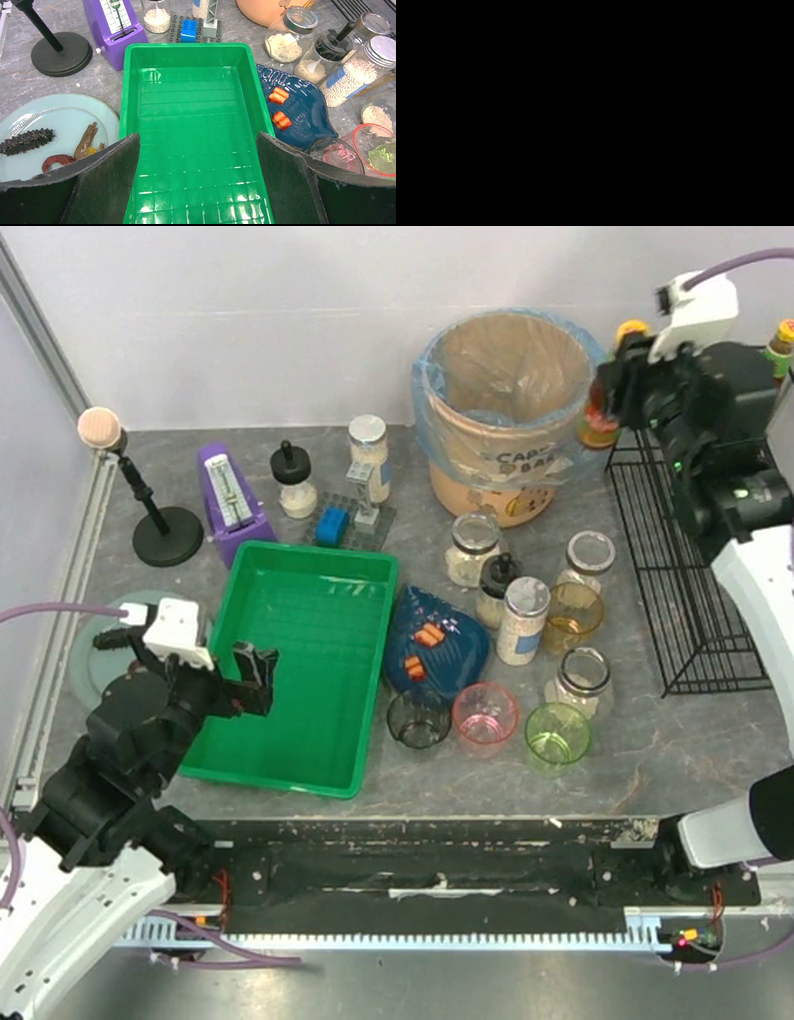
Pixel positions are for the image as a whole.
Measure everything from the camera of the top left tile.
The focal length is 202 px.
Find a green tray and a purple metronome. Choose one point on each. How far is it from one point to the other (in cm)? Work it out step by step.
Green tray: pixel (196, 52), depth: about 40.8 cm
Purple metronome: pixel (114, 23), depth: about 36.6 cm
Gap across the image: about 15.4 cm
Depth gap = 40.8 - 36.6 = 4.2 cm
Distance = sqrt(gap across the image^2 + depth gap^2) = sqrt(15.4^2 + 4.2^2) = 16.0 cm
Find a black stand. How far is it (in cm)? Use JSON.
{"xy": [60, 52], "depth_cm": 41.1}
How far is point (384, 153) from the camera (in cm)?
36.0
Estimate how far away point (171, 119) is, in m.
0.386
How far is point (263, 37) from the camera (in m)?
0.520
